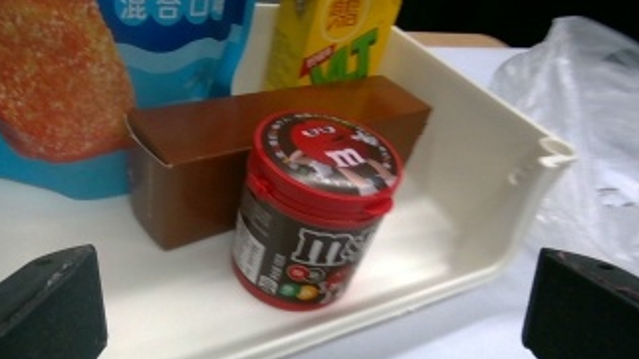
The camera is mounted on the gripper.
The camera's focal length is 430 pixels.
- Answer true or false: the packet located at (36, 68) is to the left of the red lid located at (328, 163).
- True
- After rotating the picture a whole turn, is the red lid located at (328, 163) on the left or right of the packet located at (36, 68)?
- Right
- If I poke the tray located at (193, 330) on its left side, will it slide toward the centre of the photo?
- Yes
